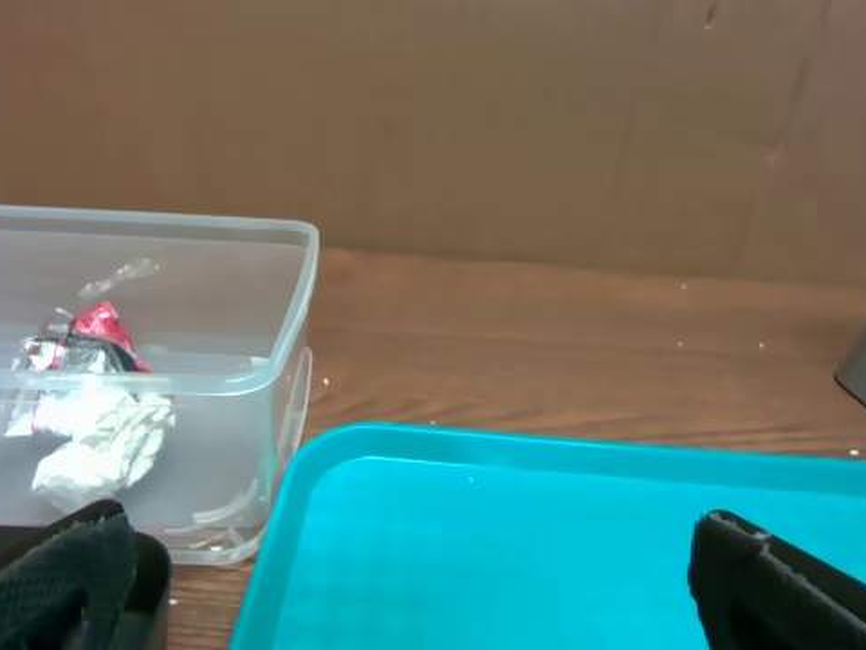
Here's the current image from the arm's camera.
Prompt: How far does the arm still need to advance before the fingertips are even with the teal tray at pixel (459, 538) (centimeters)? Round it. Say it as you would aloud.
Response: fifteen centimetres

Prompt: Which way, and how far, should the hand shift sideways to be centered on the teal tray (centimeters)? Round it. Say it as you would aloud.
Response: two centimetres to the right

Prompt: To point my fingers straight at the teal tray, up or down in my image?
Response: down

